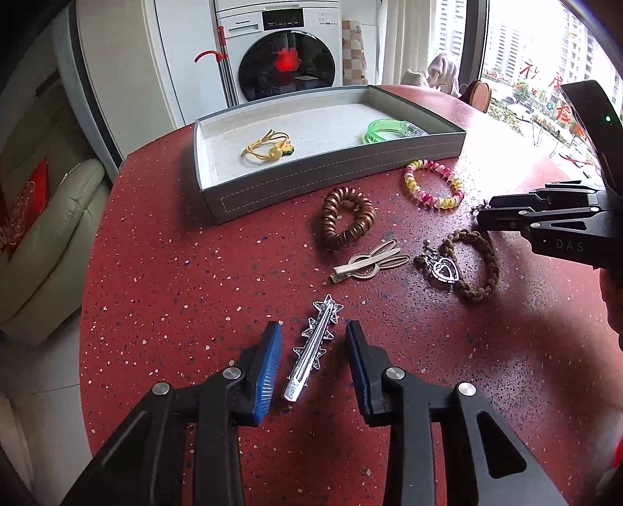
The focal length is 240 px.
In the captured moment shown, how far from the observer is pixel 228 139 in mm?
276

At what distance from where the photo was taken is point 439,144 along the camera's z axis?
206 mm

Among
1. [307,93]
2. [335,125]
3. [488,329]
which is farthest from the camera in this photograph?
[307,93]

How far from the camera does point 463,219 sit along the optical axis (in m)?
0.175

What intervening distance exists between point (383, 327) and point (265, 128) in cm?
29.0

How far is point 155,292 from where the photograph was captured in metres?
0.152

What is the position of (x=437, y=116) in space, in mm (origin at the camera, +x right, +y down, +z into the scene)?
(160, -194, 236)

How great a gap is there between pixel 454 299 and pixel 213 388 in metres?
0.143

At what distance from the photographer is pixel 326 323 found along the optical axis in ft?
0.423

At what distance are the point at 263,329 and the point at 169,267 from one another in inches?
3.79

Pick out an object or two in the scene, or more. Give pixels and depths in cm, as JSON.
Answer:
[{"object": "red bench", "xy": [164, 273], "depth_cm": 16.2}, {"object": "silver star hair clip", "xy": [312, 346], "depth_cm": 12.0}]

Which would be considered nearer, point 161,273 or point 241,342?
point 241,342

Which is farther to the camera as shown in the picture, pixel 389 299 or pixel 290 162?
pixel 290 162

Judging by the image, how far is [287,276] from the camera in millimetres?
153

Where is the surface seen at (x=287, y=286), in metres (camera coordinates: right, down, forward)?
(-0.016, 0.013, 0.149)

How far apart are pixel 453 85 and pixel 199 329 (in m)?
1.113

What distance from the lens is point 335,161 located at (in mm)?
180

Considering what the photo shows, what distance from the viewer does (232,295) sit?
14.7cm
